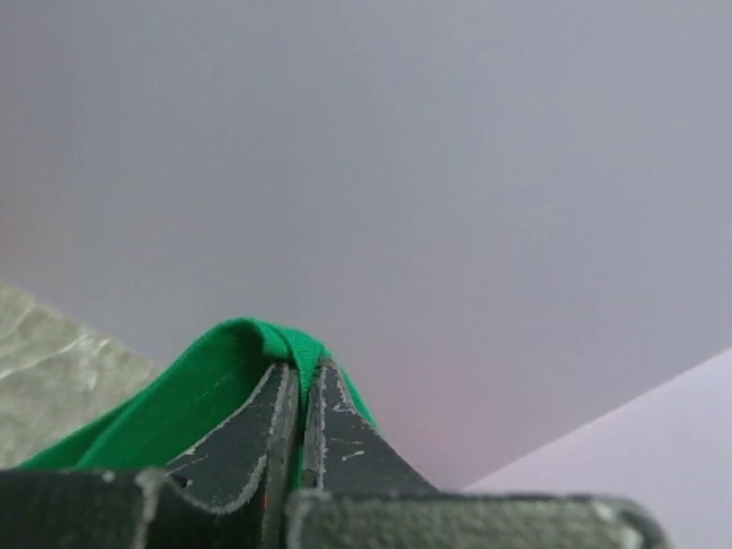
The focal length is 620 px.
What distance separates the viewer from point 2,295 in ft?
2.313

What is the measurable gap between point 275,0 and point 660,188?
1.629 ft

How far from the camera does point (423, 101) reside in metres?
0.652

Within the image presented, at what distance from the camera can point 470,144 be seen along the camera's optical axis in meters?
0.691

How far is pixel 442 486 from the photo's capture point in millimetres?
1119

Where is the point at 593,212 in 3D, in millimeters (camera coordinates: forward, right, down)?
(770, 278, -76)

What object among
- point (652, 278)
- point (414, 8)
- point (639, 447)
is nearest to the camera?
point (414, 8)

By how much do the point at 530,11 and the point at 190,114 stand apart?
35.0 centimetres

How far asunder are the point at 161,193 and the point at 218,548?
2.222 ft

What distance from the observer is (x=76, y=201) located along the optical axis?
67.1 centimetres

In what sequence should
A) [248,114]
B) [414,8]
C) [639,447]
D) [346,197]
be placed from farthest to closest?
1. [639,447]
2. [346,197]
3. [248,114]
4. [414,8]

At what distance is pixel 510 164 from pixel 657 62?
176mm

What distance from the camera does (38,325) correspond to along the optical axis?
2.363ft

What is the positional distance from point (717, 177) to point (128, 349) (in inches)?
30.25

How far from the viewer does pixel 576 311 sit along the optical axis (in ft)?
2.868

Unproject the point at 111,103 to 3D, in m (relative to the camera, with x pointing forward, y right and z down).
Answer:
(0.609, -0.255, -0.171)

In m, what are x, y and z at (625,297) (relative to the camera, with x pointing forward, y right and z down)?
(0.867, 0.358, 0.032)

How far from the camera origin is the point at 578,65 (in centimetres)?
64.7

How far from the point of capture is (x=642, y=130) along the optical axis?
0.704m

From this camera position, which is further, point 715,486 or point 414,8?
point 715,486

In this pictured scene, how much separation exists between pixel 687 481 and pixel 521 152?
1.795ft

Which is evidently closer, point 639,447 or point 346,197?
point 346,197
